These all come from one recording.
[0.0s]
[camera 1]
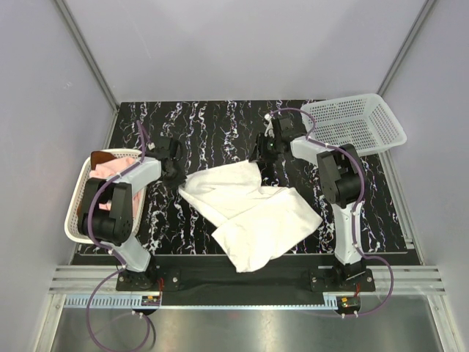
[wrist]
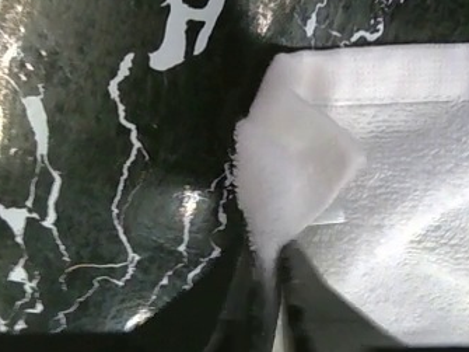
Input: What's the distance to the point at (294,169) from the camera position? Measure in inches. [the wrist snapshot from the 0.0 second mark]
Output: 5.6 inches
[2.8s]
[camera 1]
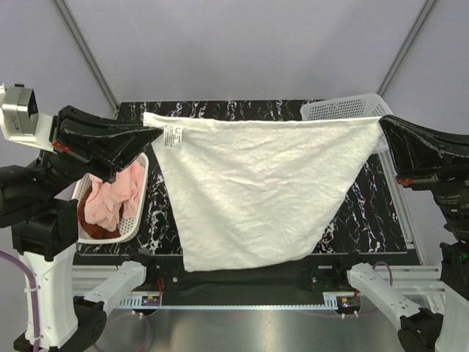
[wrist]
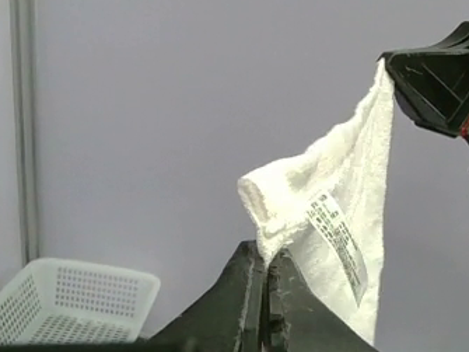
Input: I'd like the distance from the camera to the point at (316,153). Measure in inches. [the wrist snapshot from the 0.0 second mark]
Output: 5.6 inches
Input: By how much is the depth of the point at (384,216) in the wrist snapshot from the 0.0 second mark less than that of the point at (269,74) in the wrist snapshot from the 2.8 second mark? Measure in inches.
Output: 28.7 inches
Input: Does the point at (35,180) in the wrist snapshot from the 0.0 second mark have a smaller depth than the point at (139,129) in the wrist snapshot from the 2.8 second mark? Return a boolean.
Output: true
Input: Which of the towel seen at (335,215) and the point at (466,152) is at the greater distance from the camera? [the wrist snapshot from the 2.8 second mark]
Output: the point at (466,152)
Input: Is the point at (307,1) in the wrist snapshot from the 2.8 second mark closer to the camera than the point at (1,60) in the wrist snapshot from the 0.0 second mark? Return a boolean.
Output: false
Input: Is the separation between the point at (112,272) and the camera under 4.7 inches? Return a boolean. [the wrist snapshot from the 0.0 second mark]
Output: false
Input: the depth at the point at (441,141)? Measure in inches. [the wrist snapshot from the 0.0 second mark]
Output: 6.1 inches
